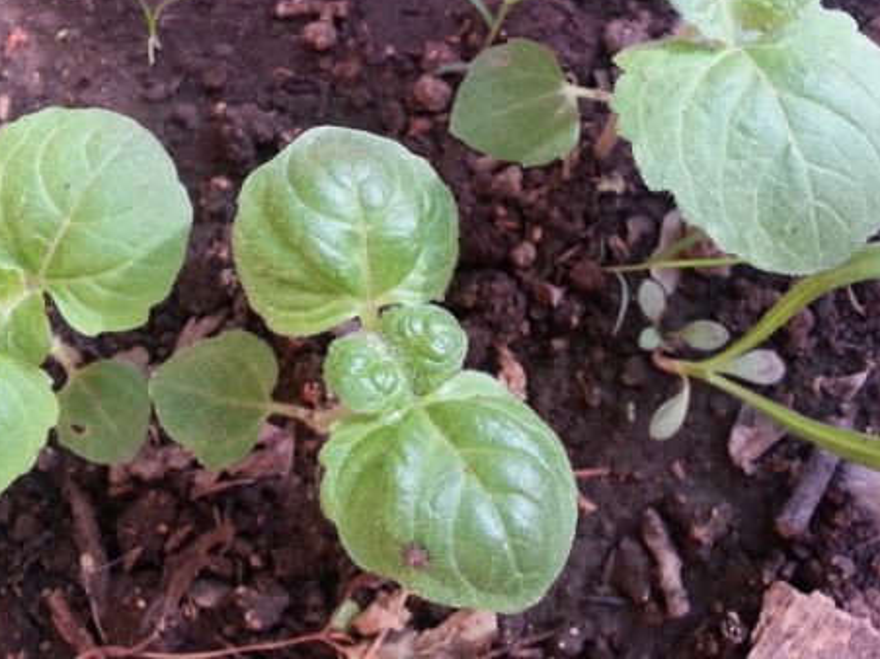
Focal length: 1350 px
How far apart are the dry stick at (808, 490) and the tiny seedling sprout at (157, 16) in real space, point to point?
around 0.144 m
Give your best guess for how wide the dry stick at (808, 490) is.
around 0.005 m
Camera-to-light green leaf at (773, 137) range?
around 0.192 m
